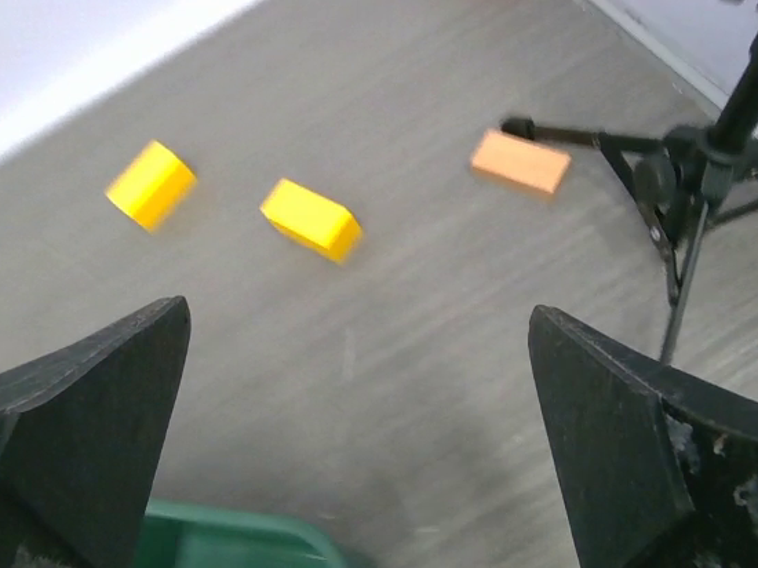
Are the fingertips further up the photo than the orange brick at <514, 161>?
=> no
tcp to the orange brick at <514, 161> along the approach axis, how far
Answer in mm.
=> 169mm
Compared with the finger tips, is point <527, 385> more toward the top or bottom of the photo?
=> bottom
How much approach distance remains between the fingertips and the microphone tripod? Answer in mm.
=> 101mm
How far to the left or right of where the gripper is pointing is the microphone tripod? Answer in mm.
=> right: 137mm
